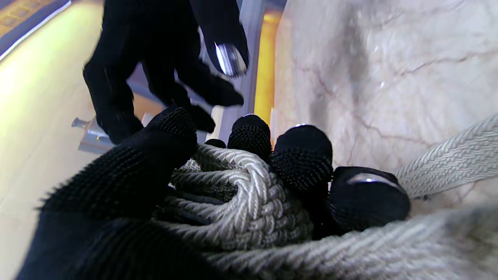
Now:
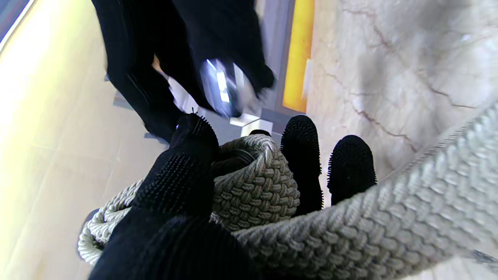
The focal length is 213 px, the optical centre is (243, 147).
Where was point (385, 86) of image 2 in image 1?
[333, 126]
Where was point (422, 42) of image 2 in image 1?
[354, 89]
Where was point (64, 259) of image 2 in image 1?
out of view
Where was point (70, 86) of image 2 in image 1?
[34, 131]
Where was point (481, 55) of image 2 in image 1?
[395, 96]
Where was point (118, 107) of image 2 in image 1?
[83, 152]
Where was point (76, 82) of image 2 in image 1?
[40, 128]
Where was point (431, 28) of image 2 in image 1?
[358, 79]
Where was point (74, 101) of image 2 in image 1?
[36, 146]
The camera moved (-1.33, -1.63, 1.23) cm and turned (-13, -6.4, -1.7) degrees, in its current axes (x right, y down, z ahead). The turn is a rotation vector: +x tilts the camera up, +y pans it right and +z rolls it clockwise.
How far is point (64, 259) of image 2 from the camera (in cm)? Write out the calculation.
In image 1: out of view, so can't triangulate
Depth by eye ≈ 33.9 cm
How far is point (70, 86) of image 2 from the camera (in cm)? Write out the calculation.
In image 1: (34, 131)
Lens distortion: small
Without the rotation = (34, 131) rotated by (13, 6.4, 1.7) degrees = (70, 79)
Disparity in y = 79 − 86 = -7 px, too small to triangulate
Depth by eye ≈ 40.6 cm
